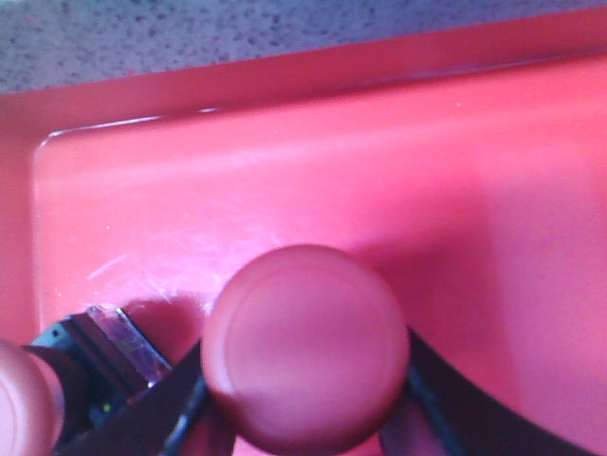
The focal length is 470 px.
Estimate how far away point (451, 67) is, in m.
0.173
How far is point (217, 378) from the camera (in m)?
0.081
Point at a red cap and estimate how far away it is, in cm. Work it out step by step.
Pixel: (306, 341)
Endpoints: (218, 298), (391, 406)
Apparent span = sqrt((391 - 218)^2 + (406 - 298)^2) = 204 px
True span ≈ 3.5 cm
Depth = focal length * true span / apparent span = 470 * 3.5 / 204 = 8.1 cm
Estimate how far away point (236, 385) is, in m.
0.078
